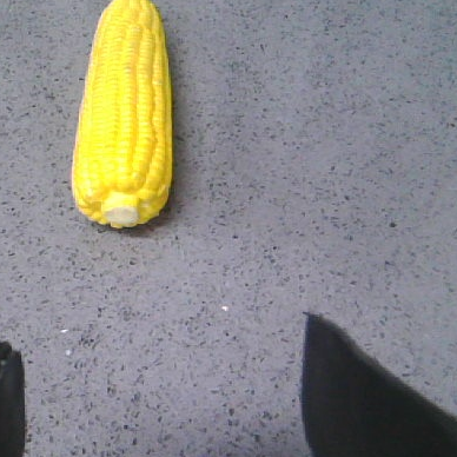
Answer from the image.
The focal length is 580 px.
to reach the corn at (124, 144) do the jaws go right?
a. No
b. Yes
a

